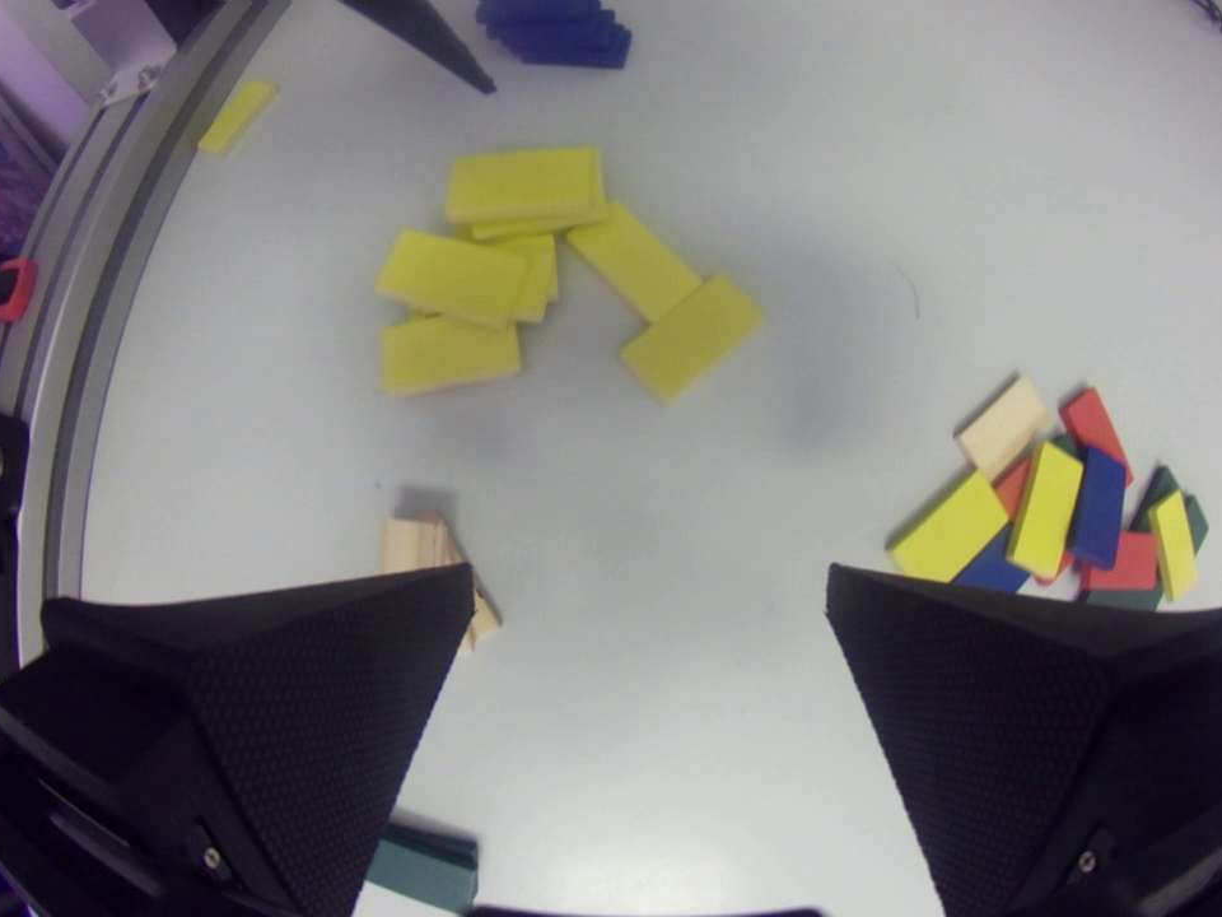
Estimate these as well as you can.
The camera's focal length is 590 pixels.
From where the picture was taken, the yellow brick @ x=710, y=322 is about 17.3 cm away.
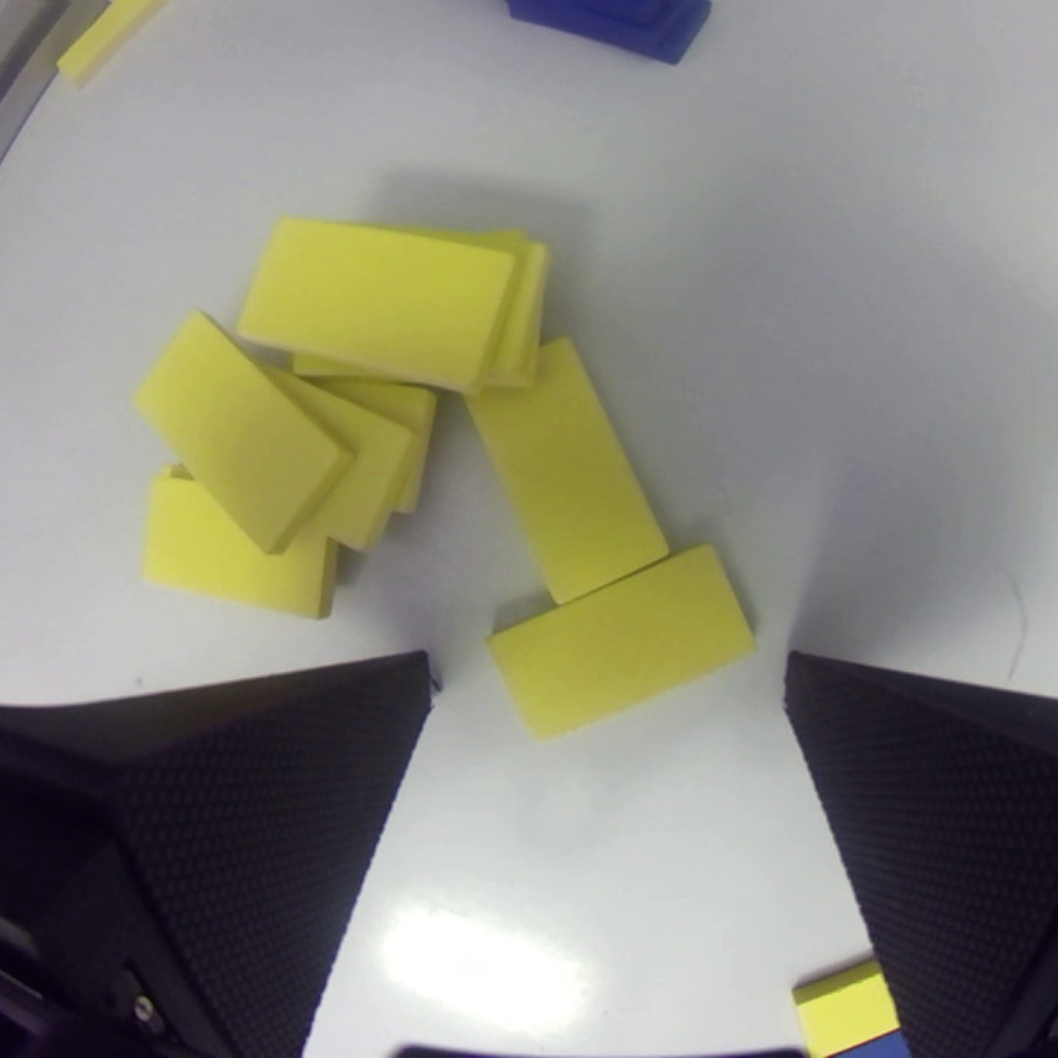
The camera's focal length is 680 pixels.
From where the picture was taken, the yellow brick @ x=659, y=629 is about 11.2 cm away.
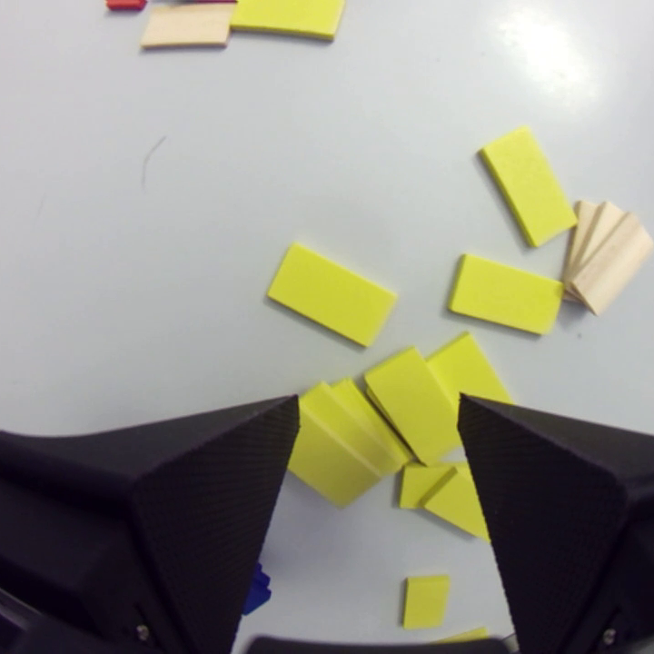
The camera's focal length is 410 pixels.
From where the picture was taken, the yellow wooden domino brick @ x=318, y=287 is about 14.3 cm away.
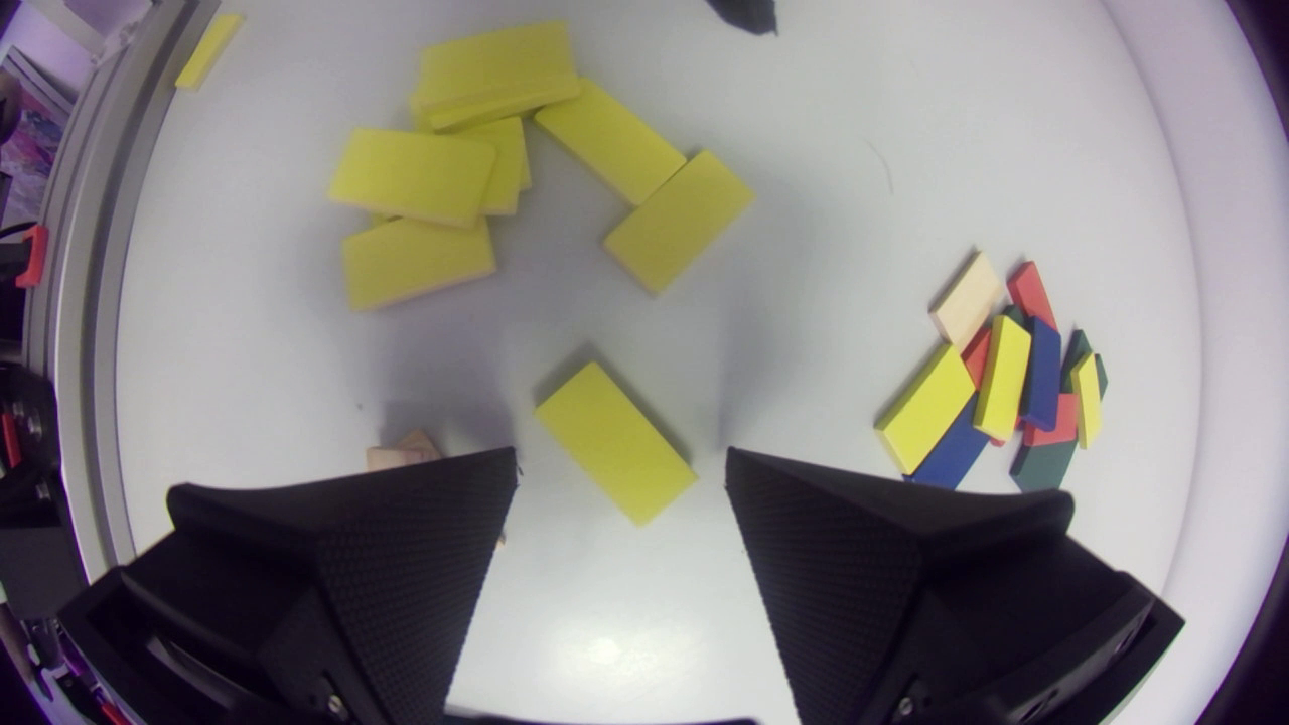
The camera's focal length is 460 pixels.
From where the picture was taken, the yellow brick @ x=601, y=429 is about 11.7 cm away.
